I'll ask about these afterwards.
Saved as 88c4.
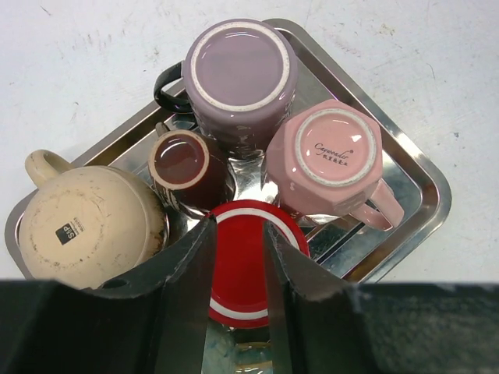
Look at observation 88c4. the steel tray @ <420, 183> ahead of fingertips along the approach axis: 10.3 cm.
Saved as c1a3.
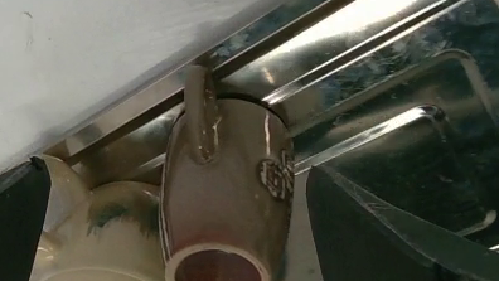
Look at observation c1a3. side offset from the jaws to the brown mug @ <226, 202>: Right: 1.8 cm.
